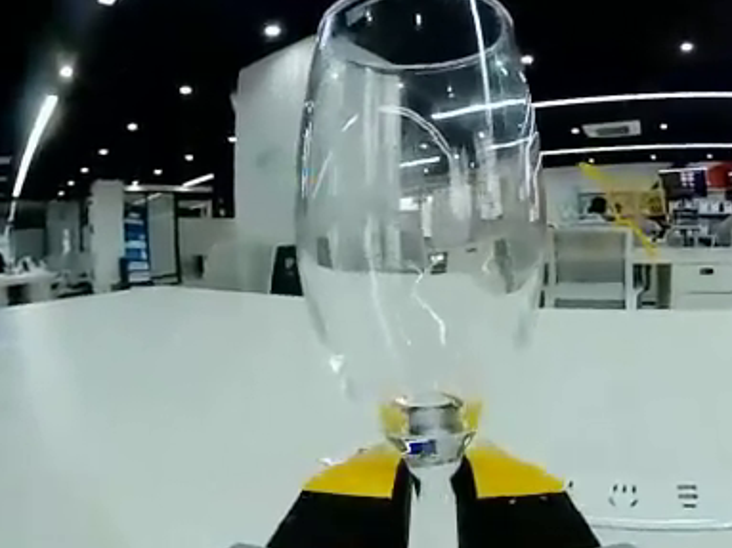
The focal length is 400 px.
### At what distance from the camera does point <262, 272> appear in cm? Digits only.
246.3

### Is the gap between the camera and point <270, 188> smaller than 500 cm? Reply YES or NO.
YES

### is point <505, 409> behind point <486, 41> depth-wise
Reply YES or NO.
YES

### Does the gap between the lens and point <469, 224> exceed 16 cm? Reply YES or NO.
NO

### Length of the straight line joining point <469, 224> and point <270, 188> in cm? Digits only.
267.5

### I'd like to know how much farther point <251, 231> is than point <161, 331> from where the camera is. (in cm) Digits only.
198.5

